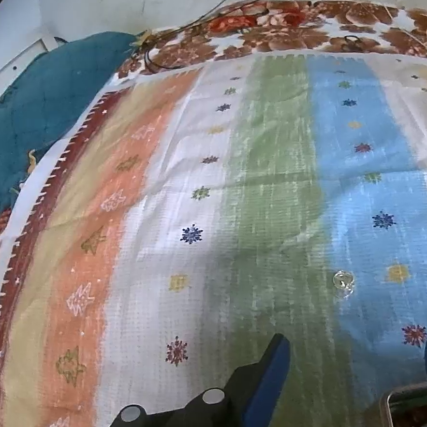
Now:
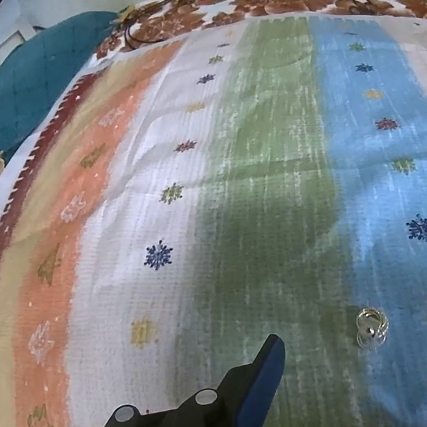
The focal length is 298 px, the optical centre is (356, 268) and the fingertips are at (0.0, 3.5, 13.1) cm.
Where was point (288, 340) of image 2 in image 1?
[285, 290]
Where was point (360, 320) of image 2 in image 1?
[336, 278]
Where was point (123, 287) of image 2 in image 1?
[162, 255]
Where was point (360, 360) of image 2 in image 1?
[335, 305]
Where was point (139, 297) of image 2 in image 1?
[176, 261]
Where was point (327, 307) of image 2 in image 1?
[313, 270]
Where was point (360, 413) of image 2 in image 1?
[333, 338]
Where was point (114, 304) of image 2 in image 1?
[154, 266]
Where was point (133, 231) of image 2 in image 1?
[170, 218]
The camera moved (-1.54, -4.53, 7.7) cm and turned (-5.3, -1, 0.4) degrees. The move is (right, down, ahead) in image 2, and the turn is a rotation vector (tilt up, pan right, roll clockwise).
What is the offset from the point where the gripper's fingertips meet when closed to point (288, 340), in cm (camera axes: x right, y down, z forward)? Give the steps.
In image 1: (285, 290)
Lens distortion: small
Corrected for the turn = (285, 290) rotated by (5.3, 1, -0.4) degrees = (291, 263)
Disparity in y = 263 - 340 = -77 px
Pixels from centre = 263 - 268 = -5 px
Depth = (focal length * move down - pixels from centre * move ahead) / disparity = (298 * (-4.53) - (-5) * 7.7) / (-77) = (-1349.94 - (-38.5)) / (-77) = -1311.44 / (-77) = 17.0 cm
Right of the camera ~ -4.0 cm
Down from the camera ~ 4.3 cm
From the fingertips = (right, down, depth) - fingertips = (-4.0, 4.3, 17.0) - (0.0, 3.5, 13.1) = (-4.0, 0.8, 3.9) cm
Between the fingers? no
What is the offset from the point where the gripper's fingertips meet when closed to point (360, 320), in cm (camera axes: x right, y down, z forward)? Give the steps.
In image 1: (336, 278)
Lens distortion: small
Corrected for the turn = (336, 278) rotated by (5.3, 1, -0.4) degrees = (341, 251)
Disparity in y = 251 - 320 = -69 px
Pixels from centre = 251 - 268 = -17 px
Depth = (focal length * move down - pixels from centre * move ahead) / disparity = (298 * (-4.53) - (-17) * 7.7) / (-69) = (-1349.94 - (-130.9)) / (-69) = -1219.04 / (-69) = 17.7 cm
Right of the camera = (x - centre x) * depth / focal length = (360 - 356) * 17.7 / 298 = 0.2 cm
Down from the camera = (y - centre y) * depth / focal length = (320 - 268) * 17.7 / 298 = 3.1 cm
From the fingertips = (right, down, depth) - fingertips = (0.2, 3.1, 17.7) - (0.0, 3.5, 13.1) = (0.2, -0.4, 4.6) cm
Between the fingers? no
